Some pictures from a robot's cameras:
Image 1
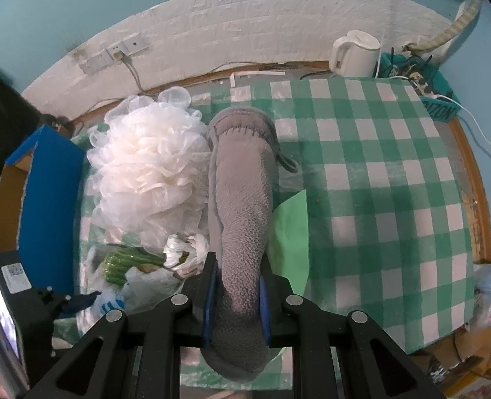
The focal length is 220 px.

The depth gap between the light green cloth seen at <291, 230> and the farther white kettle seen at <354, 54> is 11.5 inches.
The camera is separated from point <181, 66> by 29.8 inches.
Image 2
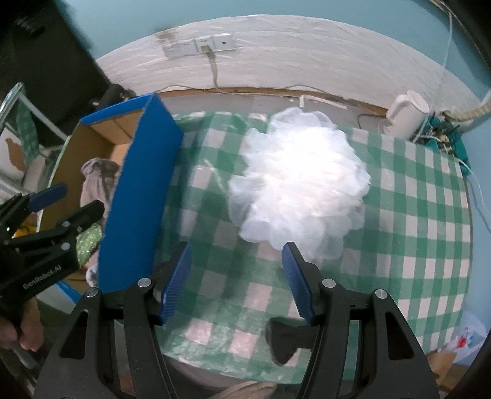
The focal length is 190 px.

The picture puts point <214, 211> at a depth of 10.2 inches.
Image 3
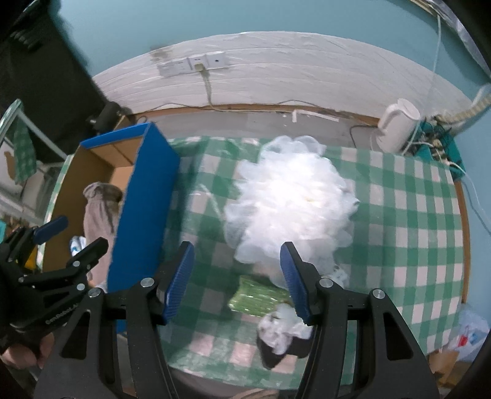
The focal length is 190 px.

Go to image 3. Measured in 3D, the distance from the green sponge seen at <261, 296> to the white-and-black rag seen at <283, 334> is 2.2 inches.
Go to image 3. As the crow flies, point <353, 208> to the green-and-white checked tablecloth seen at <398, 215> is 7.0 inches.
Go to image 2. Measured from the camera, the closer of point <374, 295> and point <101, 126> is point <374, 295>.
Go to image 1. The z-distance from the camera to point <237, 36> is 25.1 inches.
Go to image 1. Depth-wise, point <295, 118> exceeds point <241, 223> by 6.6 inches.
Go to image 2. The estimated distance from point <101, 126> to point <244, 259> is 14.8 inches.
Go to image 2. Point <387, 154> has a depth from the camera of 9.7 inches.
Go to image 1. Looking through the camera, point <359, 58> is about 21.2 inches away.
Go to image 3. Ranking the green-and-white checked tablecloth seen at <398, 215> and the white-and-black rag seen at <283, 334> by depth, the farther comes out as the green-and-white checked tablecloth.
